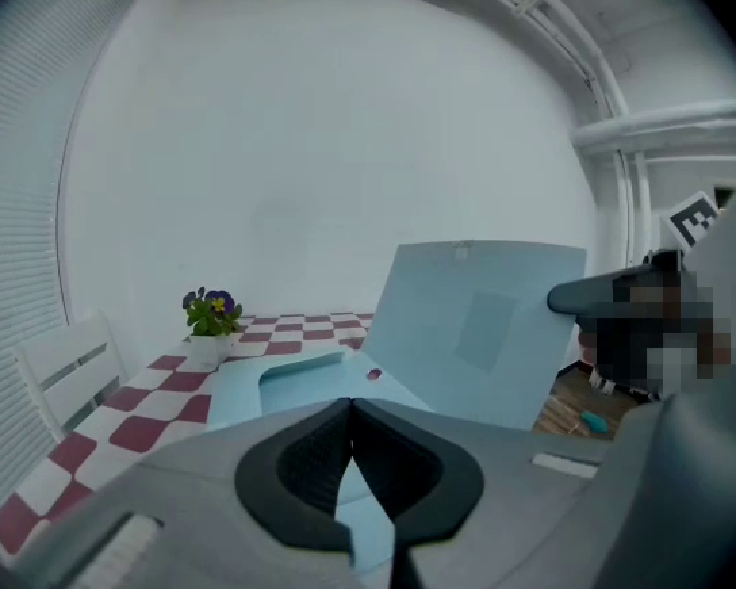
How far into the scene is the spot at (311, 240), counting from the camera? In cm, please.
The spot at (311, 240) sits about 67.3 centimetres away.
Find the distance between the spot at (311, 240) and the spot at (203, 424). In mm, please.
They're about 602 millimetres apart.
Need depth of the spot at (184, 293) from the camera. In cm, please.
Looks like 57.7 centimetres.
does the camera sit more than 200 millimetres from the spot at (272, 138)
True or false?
true
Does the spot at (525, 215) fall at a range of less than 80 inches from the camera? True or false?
true
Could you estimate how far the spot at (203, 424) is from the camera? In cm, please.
19.1 centimetres.
